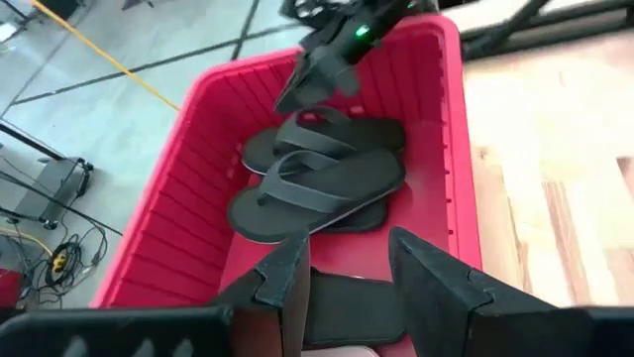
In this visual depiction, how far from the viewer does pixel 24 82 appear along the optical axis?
4.294 meters

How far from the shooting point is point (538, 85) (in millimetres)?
550

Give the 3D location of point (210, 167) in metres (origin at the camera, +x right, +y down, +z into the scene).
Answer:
(-0.192, -0.025, 0.565)

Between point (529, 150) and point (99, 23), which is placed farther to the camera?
point (99, 23)

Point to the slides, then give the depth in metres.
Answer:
(317, 193), 0.467 metres

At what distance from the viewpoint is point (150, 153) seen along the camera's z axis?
243.1cm

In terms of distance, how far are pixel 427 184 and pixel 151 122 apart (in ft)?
8.848

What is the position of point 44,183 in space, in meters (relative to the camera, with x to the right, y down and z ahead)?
(-2.124, 0.019, 2.443)

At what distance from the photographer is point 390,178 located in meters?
0.502

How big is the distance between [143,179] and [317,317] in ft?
7.418

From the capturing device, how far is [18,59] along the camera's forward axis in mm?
4942

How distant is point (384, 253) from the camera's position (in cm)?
49.4

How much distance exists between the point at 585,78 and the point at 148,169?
8.129 ft

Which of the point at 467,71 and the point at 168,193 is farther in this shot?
the point at 467,71

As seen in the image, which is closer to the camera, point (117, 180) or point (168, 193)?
point (168, 193)

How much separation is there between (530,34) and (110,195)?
8.640ft

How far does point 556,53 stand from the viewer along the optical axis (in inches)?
22.47

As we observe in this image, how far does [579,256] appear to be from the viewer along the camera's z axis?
406 mm
